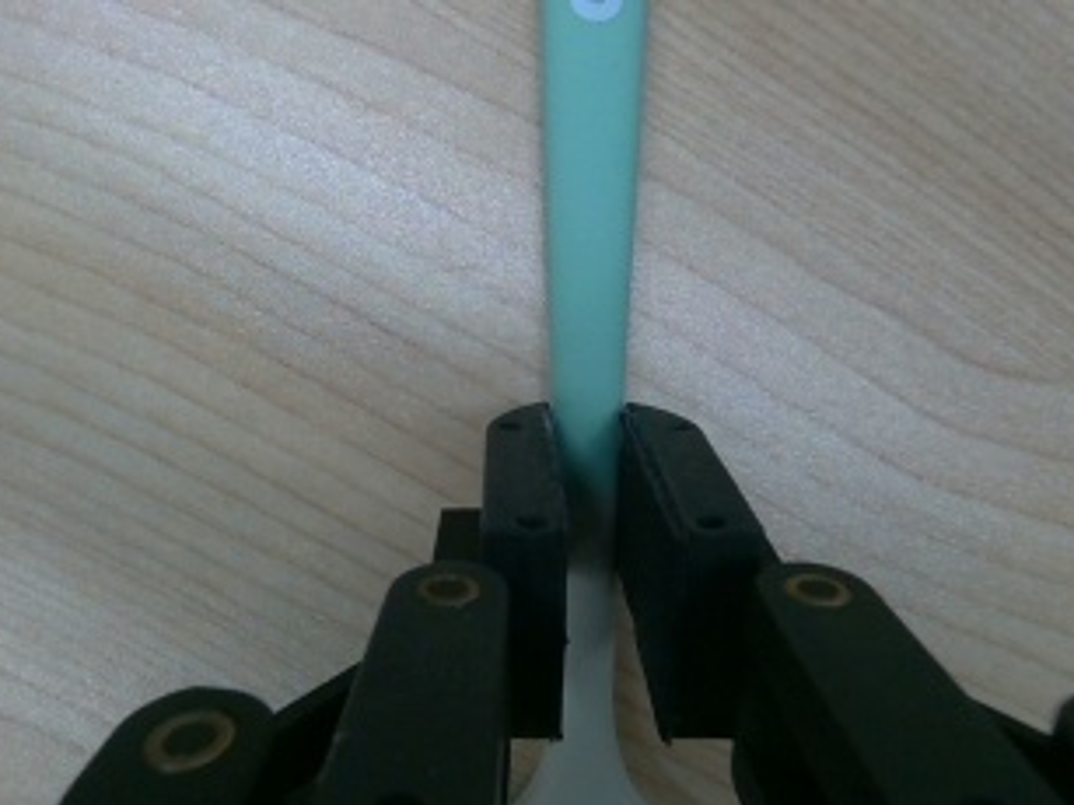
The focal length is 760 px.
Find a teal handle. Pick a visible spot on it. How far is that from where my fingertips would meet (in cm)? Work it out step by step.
Where the fingertips would meet: pixel (580, 463), depth ≈ 11.2 cm
Teal handle: pixel (596, 341), depth ≈ 9.6 cm
Ahead = object depth - fingertip depth = 9.6 - 11.2 = -1.6 cm
Right of the fingertips ≈ 0.1 cm
Down from the fingertips ≈ -1.6 cm
Total distance = √(ahead² + right² + down²) = √((-1.6)² + 0.1² + (-1.6)²) = 2.3 cm
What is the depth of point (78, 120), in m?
0.108
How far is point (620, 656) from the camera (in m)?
0.096
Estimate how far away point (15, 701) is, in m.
0.112
